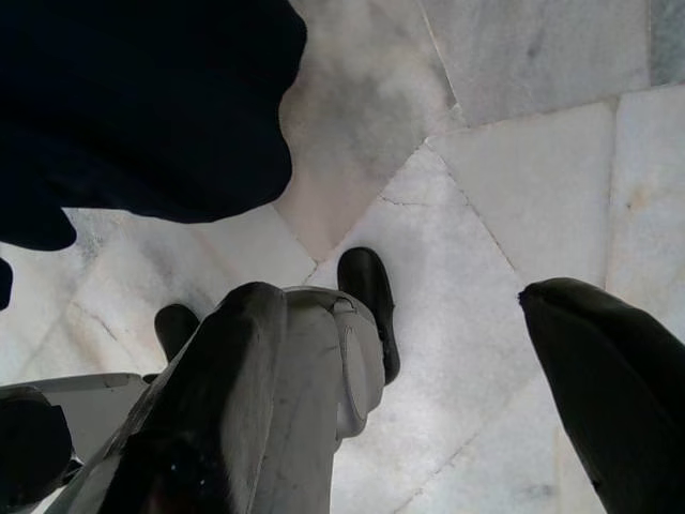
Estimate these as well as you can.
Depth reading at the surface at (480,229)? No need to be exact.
Maybe 24 inches.
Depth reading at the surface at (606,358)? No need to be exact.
Maybe 3 inches.
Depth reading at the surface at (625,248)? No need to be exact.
Maybe 23 inches.
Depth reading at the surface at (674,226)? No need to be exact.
Maybe 22 inches.
